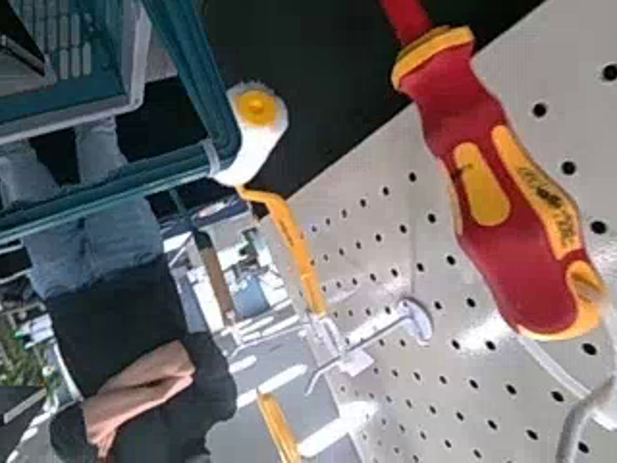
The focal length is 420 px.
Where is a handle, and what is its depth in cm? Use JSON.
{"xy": [517, 226], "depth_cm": 11.6}
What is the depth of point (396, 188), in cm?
28.8
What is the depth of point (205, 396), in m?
1.410
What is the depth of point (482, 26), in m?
0.208
